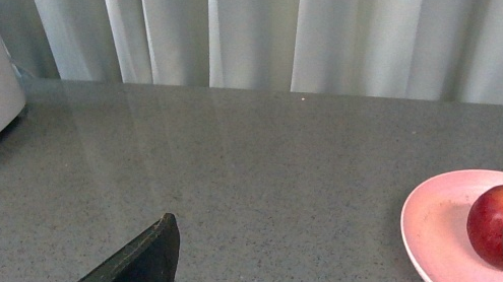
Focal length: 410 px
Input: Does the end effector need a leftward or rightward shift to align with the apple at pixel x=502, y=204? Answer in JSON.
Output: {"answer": "right"}
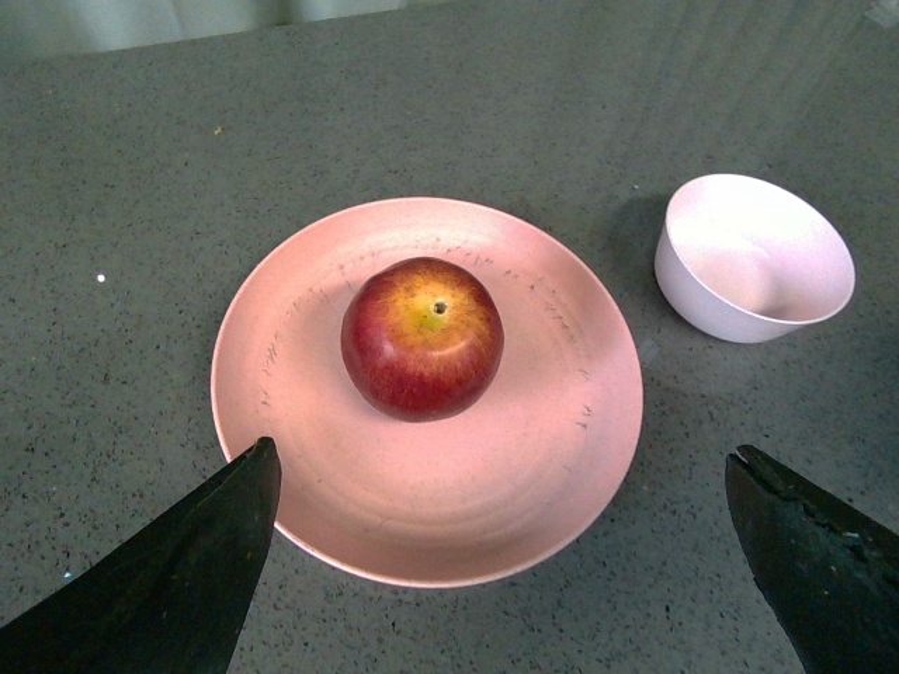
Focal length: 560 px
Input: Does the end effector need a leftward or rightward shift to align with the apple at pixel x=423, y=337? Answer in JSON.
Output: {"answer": "left"}
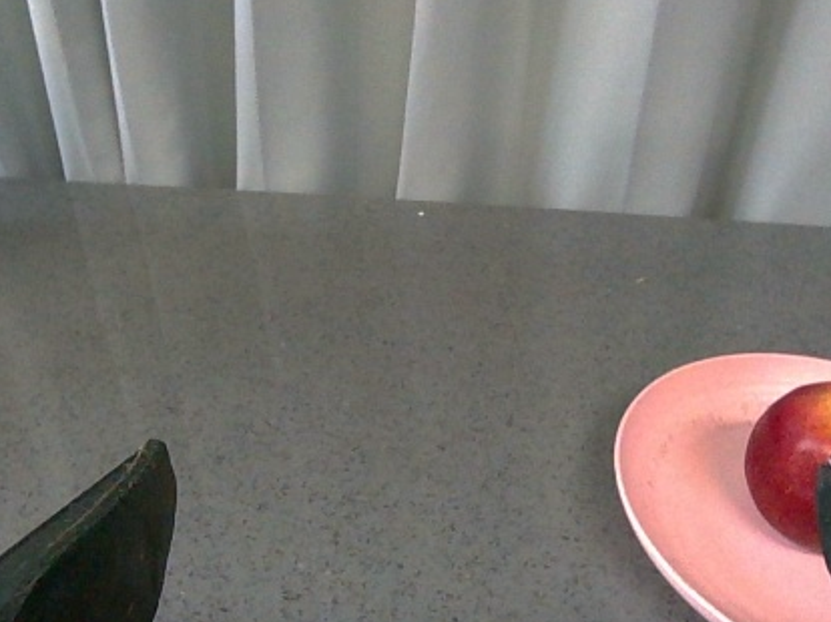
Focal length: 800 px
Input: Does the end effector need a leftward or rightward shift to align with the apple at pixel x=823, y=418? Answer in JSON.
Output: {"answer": "right"}
